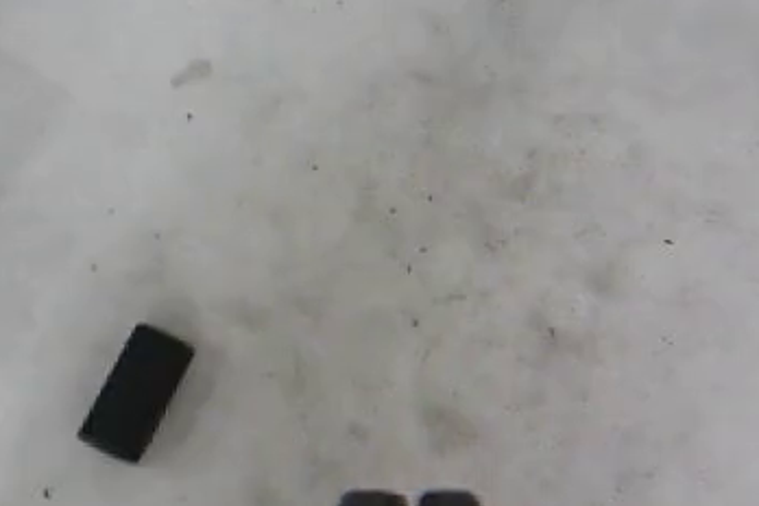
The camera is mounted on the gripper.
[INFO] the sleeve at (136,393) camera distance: 287 mm
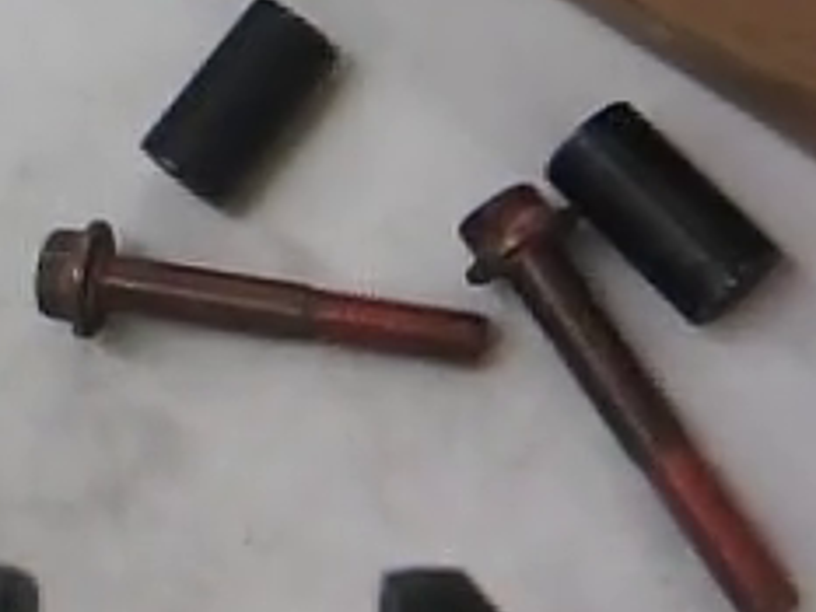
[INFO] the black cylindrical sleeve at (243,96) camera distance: 281 mm
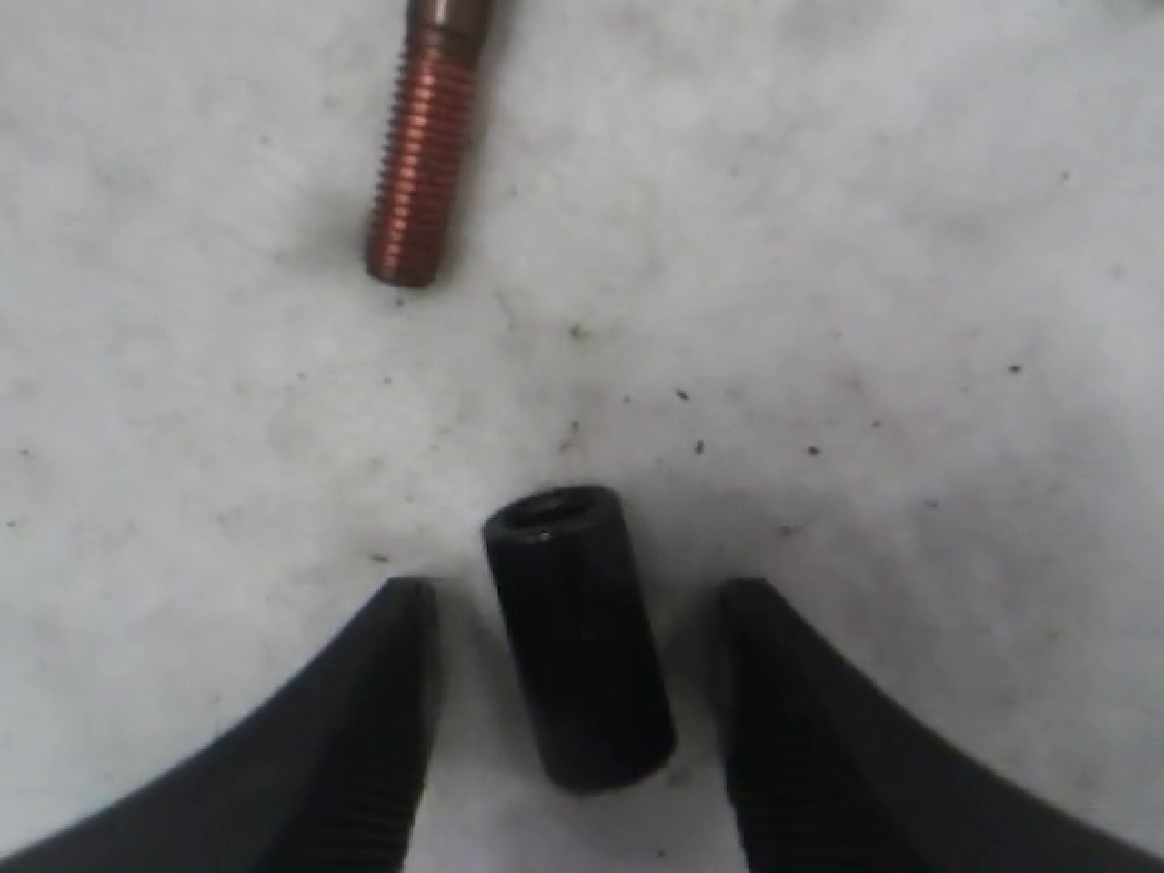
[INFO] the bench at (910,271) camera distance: 116 mm
